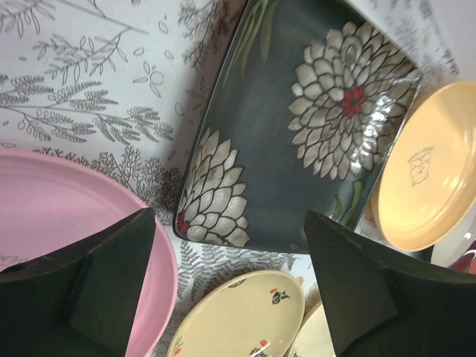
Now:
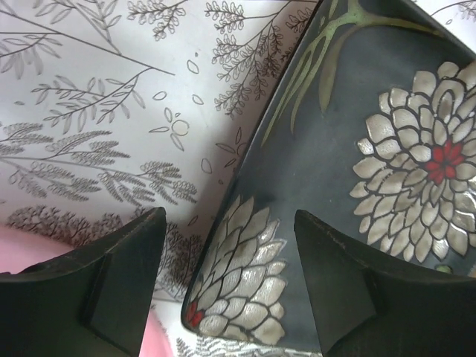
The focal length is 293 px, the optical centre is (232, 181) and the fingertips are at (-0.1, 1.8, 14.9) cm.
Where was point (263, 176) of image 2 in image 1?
[224, 115]
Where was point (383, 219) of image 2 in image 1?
[313, 146]
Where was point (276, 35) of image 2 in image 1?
[225, 2]
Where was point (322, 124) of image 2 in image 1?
[264, 72]
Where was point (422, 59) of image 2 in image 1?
[331, 19]
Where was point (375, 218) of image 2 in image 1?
[307, 146]
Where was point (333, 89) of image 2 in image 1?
[270, 44]
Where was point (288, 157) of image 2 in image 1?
[241, 98]
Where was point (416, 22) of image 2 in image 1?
out of view
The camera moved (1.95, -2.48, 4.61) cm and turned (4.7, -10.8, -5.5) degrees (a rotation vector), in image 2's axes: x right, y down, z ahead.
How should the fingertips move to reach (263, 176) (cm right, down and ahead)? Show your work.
In image 1: (224, 115)
Lens distortion: small
With the camera's turn undone = (224, 115) rotated by (-4.7, 10.8, 5.5) degrees = (285, 141)
Parallax in y = 141 - 176 = -35 px
Pixels from centre = 141 - 181 = -40 px
Depth = (focal length * move down - pixels from centre * move ahead) / parallax = (293 * (-2.48) - (-40) * 4.61) / (-35) = (-726.64 - (-184.4)) / (-35) = -542.24 / (-35) = 15.5 cm
Right of the camera = (x - centre x) * depth / focal length = (263 - 232) * 15.5 / 293 = 1.6 cm
Down from the camera = (y - centre y) * depth / focal length = (176 - 181) * 15.5 / 293 = -0.3 cm
From the fingertips = (right, down, depth) - fingertips = (1.6, -0.3, 15.5) - (-0.1, 1.8, 14.9) = (1.7, -2.1, 0.6) cm
Between the fingers? no
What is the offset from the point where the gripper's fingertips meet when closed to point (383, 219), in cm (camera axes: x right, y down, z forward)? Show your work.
In image 1: (313, 146)
Lens distortion: small
With the camera's turn undone = (313, 146) rotated by (-4.7, 10.8, 5.5) degrees = (378, 180)
Parallax in y = 180 - 219 = -39 px
Pixels from centre = 180 - 181 = -1 px
Depth = (focal length * move down - pixels from centre * move ahead) / parallax = (293 * (-2.48) - (-1) * 4.61) / (-39) = (-726.64 - (-4.61)) / (-39) = -722.03 / (-39) = 18.5 cm
Right of the camera: about 9.7 cm
Down from the camera: about 2.4 cm
From the fingertips = (right, down, depth) - fingertips = (9.7, 2.4, 18.5) - (-0.1, 1.8, 14.9) = (9.8, 0.6, 3.6) cm
Between the fingers? no
